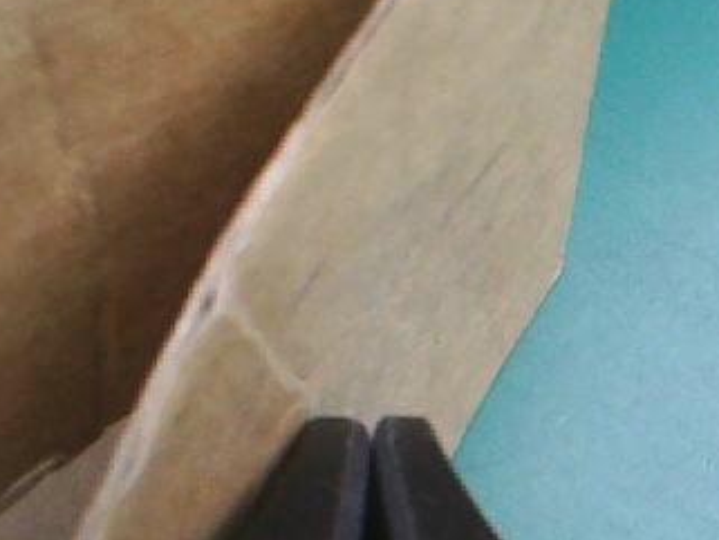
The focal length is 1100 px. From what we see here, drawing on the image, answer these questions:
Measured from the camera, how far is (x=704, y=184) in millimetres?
272

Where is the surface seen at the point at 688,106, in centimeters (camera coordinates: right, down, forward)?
(8.3, -4.1, 27.8)

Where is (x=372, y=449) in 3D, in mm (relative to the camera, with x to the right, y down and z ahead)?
(1, 18, 111)

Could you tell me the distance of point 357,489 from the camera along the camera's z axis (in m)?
0.10

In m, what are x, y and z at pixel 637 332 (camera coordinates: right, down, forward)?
(0.066, 0.015, 0.264)

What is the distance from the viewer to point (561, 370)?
0.26 meters

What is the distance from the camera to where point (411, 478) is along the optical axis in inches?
4.08

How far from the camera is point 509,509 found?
25.5 centimetres

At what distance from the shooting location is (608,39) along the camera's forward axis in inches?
11.24

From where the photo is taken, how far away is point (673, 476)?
25.4cm

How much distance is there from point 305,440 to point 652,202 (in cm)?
18.1

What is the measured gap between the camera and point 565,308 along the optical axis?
0.27 meters

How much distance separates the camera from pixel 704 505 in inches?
9.89
